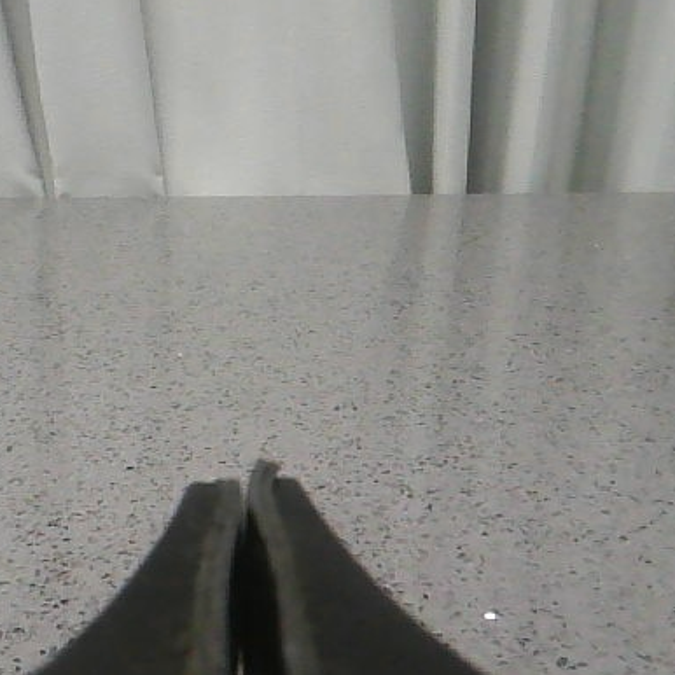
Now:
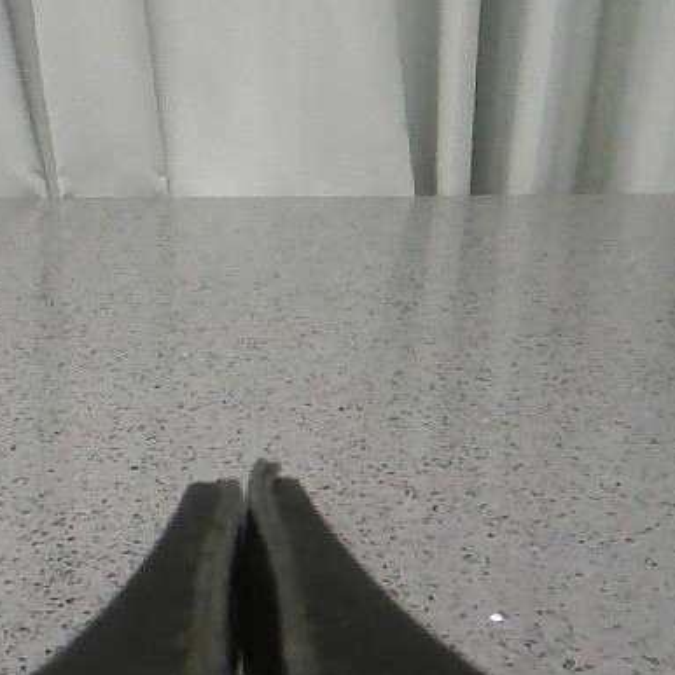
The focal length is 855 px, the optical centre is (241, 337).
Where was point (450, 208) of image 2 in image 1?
[446, 207]
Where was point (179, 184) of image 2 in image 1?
[175, 184]
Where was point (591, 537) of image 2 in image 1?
[585, 535]
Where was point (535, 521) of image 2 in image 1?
[530, 520]
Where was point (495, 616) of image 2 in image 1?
[489, 614]
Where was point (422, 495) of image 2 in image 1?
[417, 494]
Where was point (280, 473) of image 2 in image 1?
[278, 473]
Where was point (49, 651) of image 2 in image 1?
[44, 652]
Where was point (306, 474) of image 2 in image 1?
[302, 474]
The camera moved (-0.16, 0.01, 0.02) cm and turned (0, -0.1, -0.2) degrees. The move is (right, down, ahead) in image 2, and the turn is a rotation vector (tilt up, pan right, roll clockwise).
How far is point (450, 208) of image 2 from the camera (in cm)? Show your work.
Same point in image 1: (446, 207)
Lens distortion: small
Corrected for the turn = (446, 207) rotated by (0, 0.1, 0.2) degrees = (448, 208)
Disparity in x = 448 - 450 = -2 px, too small to triangulate
Depth by eye: about 63.9 cm
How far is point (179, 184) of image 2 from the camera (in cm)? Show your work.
Same point in image 1: (175, 184)
Lens distortion: small
Corrected for the turn = (175, 184) rotated by (0, 0.1, 0.2) degrees = (177, 184)
Disparity in x = 177 - 179 = -2 px, too small to triangulate
Depth by eye: about 69.1 cm
